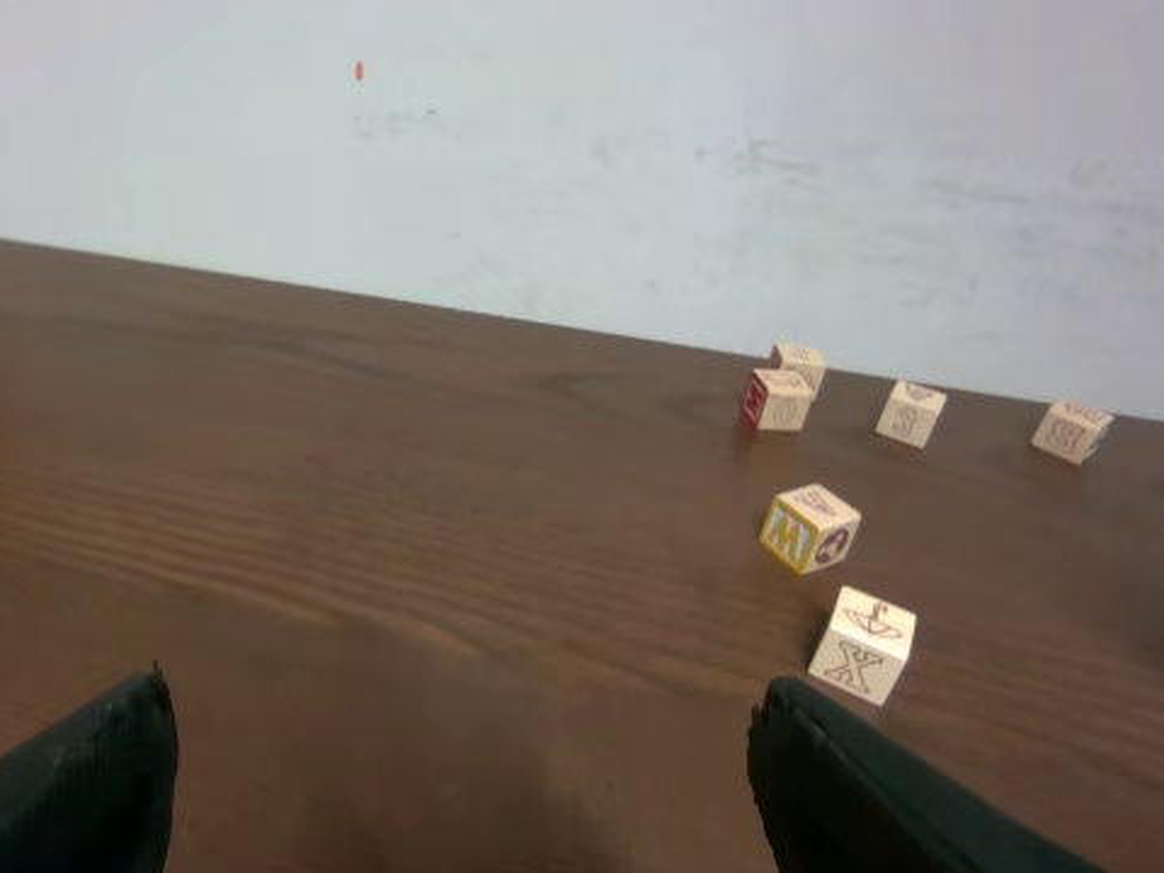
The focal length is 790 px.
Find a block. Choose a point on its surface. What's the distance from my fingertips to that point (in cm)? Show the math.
Where the fingertips would meet: at (458, 717), depth ≈ 9.5 cm
Block: at (866, 641), depth ≈ 30.6 cm
Forward = object depth - fingertip depth = 30.6 - 9.5 = 21.1 cm
Right of the fingertips ≈ 15.7 cm
Down from the fingertips ≈ 4.6 cm
Distance = sqrt(forward^2 + right^2 + down^2) = sqrt(21.1^2 + 15.7^2 + 4.6^2) = 26.7 cm
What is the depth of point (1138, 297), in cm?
52.1
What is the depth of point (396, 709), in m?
0.297
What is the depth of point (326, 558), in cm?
36.6
